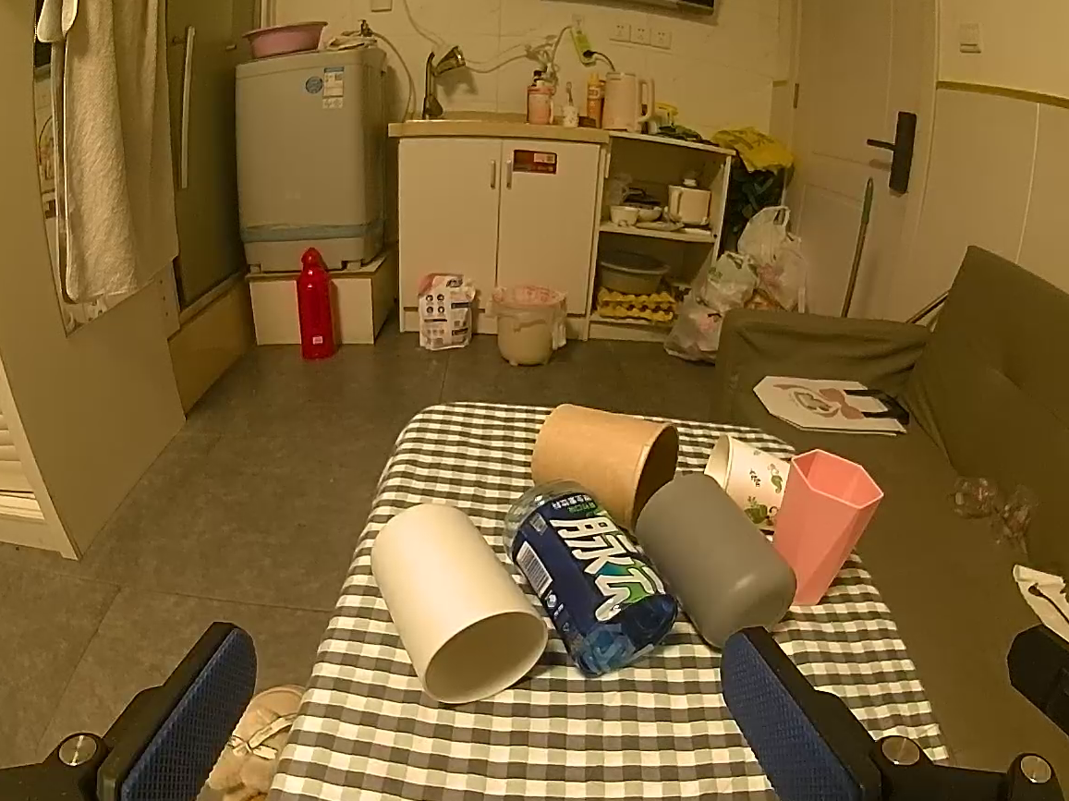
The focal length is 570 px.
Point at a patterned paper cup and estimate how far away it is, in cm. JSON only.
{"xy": [748, 472], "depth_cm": 39.0}
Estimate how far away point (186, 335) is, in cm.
153.6
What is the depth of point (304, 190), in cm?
169.7
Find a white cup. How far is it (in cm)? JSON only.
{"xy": [457, 603], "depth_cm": 26.7}
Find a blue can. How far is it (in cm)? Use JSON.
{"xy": [591, 576], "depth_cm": 29.1}
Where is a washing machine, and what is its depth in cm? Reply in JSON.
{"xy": [309, 158], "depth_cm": 162.8}
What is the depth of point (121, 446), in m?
1.194
